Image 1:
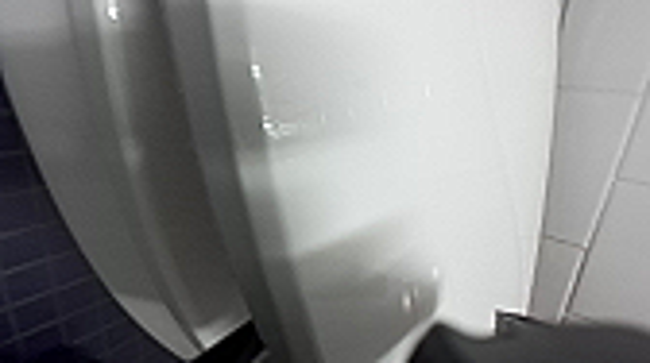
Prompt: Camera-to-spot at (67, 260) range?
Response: 50.7 cm

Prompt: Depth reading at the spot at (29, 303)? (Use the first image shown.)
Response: 48.0 cm

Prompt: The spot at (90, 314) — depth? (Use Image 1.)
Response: 55.1 cm

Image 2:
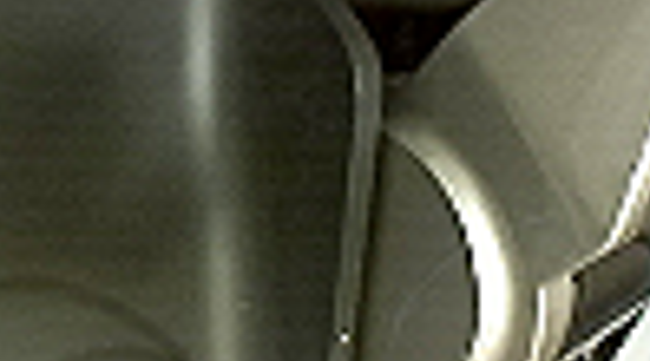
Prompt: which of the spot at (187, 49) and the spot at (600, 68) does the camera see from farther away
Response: The spot at (187, 49)

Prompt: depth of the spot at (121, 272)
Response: 19.4 cm

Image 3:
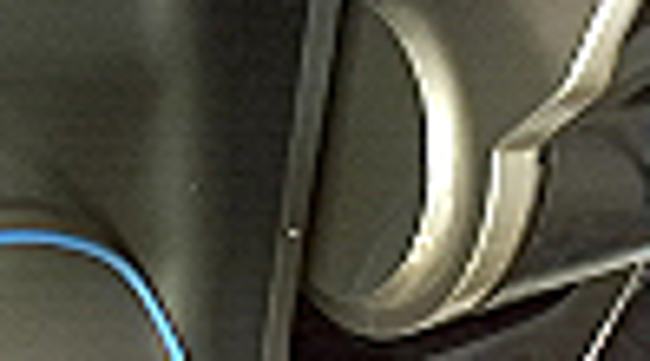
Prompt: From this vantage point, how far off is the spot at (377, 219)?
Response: 18.4 cm

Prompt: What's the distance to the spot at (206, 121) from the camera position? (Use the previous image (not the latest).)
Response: 20.1 cm

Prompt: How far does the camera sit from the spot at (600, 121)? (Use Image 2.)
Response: 15.7 cm

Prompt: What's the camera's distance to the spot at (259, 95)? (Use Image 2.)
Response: 19.8 cm

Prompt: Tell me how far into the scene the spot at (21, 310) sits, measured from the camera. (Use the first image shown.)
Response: 47.5 cm

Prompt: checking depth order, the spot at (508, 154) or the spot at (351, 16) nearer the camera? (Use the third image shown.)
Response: The spot at (508, 154)

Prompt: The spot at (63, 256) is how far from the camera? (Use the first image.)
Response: 50.2 cm

